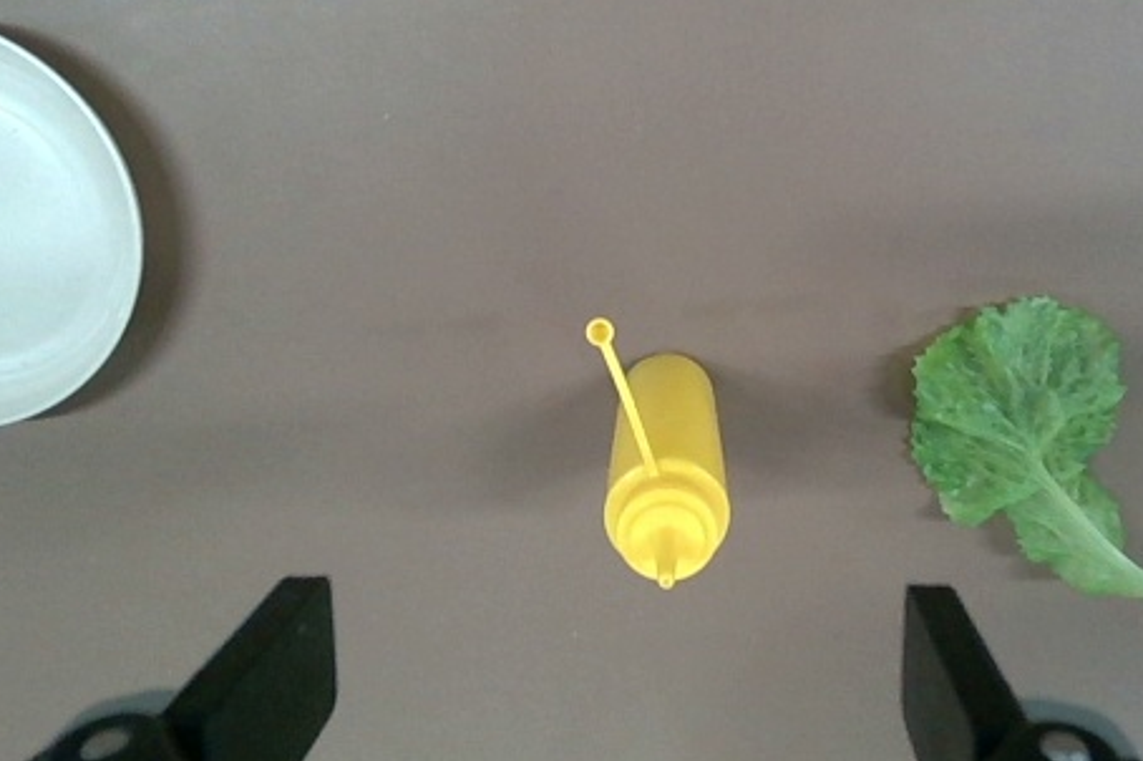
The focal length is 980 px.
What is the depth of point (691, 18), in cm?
46.5
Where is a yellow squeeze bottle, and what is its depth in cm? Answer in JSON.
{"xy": [665, 480], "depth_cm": 36.4}
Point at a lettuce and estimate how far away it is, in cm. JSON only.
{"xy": [1018, 386], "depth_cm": 49.1}
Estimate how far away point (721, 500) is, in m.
0.368
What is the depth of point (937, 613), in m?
0.134
